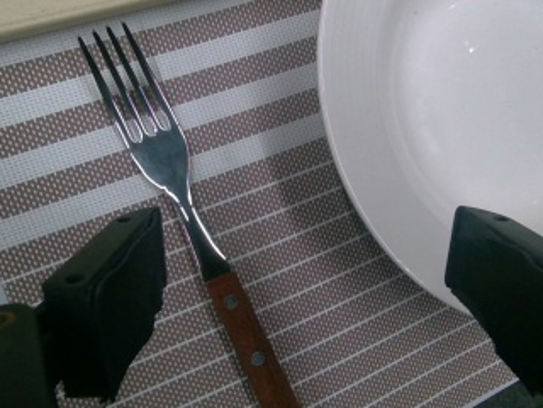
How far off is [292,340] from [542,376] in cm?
11.3

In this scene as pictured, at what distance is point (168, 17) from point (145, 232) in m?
0.116

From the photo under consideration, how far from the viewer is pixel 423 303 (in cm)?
18.5

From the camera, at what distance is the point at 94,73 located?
5.93 inches

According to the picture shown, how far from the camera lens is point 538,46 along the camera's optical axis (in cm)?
19.2

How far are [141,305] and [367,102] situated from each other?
11.7 centimetres

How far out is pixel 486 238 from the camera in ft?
0.270

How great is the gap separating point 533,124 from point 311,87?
120 millimetres

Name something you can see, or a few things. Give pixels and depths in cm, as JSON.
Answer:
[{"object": "fork", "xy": [170, 170], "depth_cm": 15.9}]

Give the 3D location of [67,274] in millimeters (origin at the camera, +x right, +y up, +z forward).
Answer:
(-37, -13, 66)

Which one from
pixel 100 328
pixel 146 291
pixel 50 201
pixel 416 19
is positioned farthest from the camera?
pixel 416 19

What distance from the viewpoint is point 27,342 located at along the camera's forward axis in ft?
0.184

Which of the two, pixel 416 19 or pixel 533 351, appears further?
pixel 416 19

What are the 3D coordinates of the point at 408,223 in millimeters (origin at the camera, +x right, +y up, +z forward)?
(57, -8, 153)

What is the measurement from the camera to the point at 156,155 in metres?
0.158

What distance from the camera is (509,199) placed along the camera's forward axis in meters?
0.188

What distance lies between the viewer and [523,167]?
0.190 meters

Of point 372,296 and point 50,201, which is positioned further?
point 372,296
